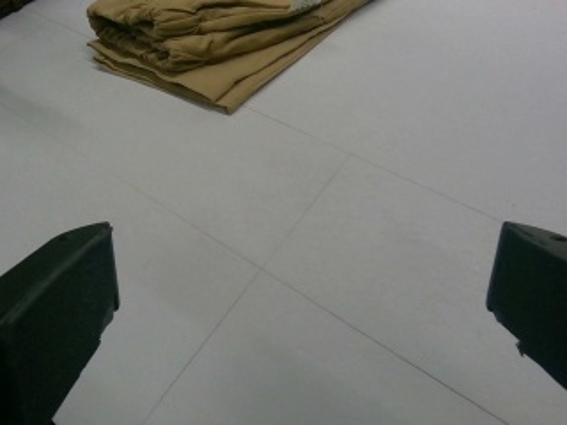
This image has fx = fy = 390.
quick q: the point at (495,376) under 11 cm from the cam? (Y/N)
Answer: N
If you measured from the camera, would the point at (560,142) or the point at (160,85) be closer? Tell me briefly.
Answer: Going with the point at (560,142).
Is the point at (450,381) more remote from the camera than the point at (280,133)? (Y/N)
Answer: N
What is the depth value of the point at (355,73)? Answer in a sentence.
Answer: The camera is 28.0 cm from the point at (355,73).
I want to know how far the point at (211,301) is from the camera. Answer in a sentence.
Answer: It's about 18.8 cm away.
